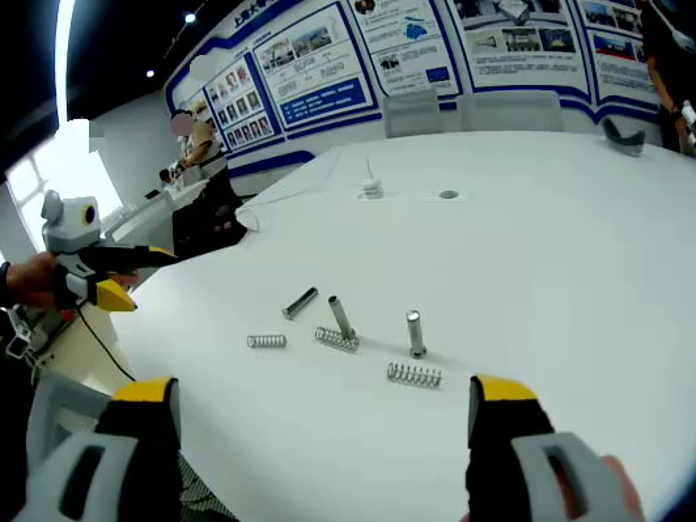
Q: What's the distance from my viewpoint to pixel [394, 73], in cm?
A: 181.3cm
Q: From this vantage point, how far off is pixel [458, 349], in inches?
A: 9.8in
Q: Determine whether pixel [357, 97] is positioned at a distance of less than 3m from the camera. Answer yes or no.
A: yes
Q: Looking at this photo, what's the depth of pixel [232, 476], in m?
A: 0.183m
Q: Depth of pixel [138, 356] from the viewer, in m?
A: 0.363m
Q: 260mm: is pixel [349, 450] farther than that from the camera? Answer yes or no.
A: no
